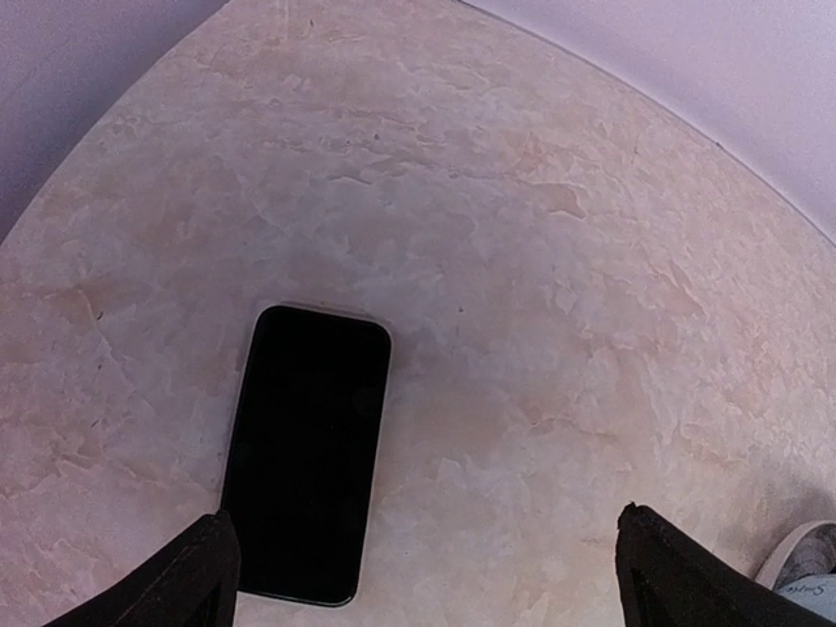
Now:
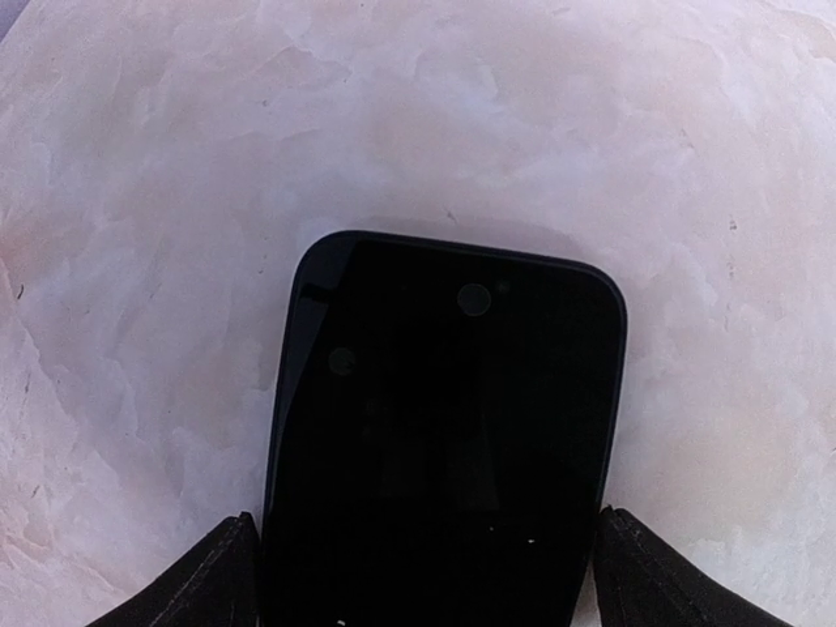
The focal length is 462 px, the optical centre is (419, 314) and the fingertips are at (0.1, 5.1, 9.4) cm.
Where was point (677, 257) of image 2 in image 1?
[426, 324]
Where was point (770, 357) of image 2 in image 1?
[480, 372]
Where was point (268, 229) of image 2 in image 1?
[244, 301]
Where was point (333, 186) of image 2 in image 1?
[273, 286]
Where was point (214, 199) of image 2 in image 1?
[219, 285]
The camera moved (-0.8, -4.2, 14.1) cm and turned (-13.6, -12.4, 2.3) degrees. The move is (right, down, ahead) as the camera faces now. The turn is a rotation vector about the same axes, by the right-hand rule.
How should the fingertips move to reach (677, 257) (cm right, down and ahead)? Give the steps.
In image 1: (426, 324)
Lens distortion: too large to triangulate
Estimated depth: about 10.4 cm
Right of the camera: about 6.5 cm
Down from the camera: about -1.4 cm
From the fingertips = (right, down, depth) - fingertips = (6.5, -1.4, 10.4) - (0.1, 5.1, 9.4) = (6.4, -6.5, 1.0) cm
Between the fingers? no
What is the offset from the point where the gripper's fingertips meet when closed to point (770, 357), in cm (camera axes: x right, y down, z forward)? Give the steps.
In image 1: (480, 372)
Lens distortion: too large to triangulate
Estimated depth: about 10.1 cm
Right of the camera: about 9.6 cm
Down from the camera: about 1.2 cm
From the fingertips = (right, down, depth) - fingertips = (9.6, 1.2, 10.1) - (0.1, 5.1, 9.4) = (9.5, -3.9, 0.7) cm
Between the fingers? no
